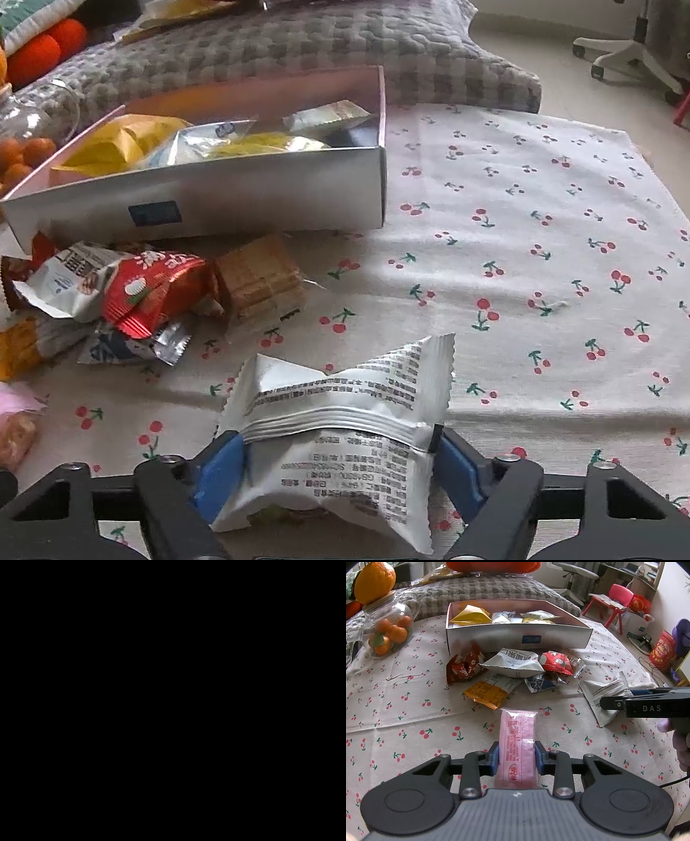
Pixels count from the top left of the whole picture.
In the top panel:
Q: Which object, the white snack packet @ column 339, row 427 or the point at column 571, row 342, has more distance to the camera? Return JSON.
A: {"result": "point at column 571, row 342"}
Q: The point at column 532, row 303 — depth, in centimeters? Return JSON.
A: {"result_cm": 20.3}
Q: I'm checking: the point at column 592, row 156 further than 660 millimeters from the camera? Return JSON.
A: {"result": false}
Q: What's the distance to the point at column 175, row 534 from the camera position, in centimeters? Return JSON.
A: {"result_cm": 6.0}
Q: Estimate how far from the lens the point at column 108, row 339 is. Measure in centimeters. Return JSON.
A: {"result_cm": 19.4}
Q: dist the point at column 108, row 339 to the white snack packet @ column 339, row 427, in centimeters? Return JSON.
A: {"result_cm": 14.0}
